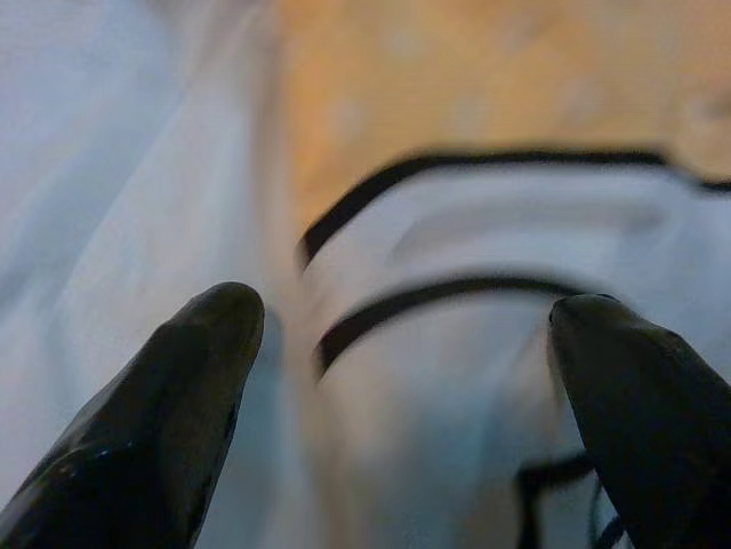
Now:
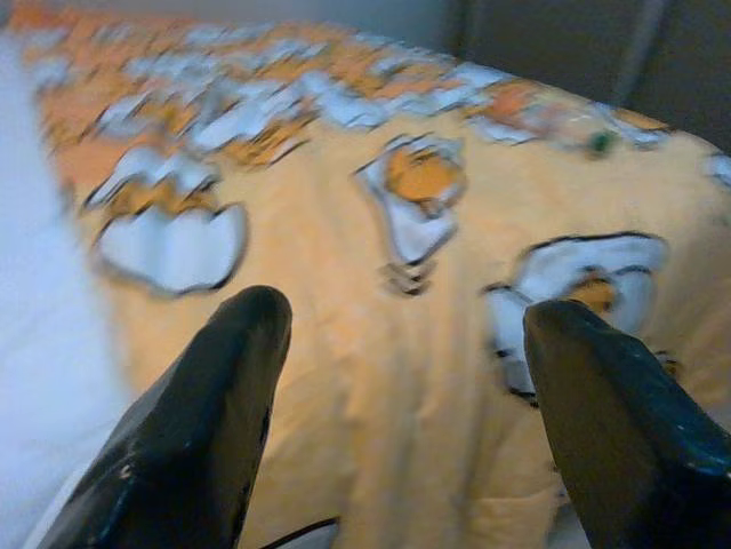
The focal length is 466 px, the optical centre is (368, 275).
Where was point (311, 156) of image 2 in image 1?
out of view
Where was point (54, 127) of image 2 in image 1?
out of view
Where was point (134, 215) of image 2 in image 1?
out of view
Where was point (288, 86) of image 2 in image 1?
out of view
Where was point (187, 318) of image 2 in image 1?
out of view
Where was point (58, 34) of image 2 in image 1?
out of view
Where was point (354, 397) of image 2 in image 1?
out of view
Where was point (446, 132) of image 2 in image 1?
out of view
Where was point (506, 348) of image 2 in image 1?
out of view
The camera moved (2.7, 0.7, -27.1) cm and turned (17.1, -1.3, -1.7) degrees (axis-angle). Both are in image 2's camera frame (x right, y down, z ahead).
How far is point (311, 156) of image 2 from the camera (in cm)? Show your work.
Match in image 1: out of view, so can't triangulate
Depth by eye ≈ 53.7 cm
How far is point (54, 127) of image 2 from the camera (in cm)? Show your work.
Match in image 1: out of view, so can't triangulate
Depth by eye ≈ 59.4 cm
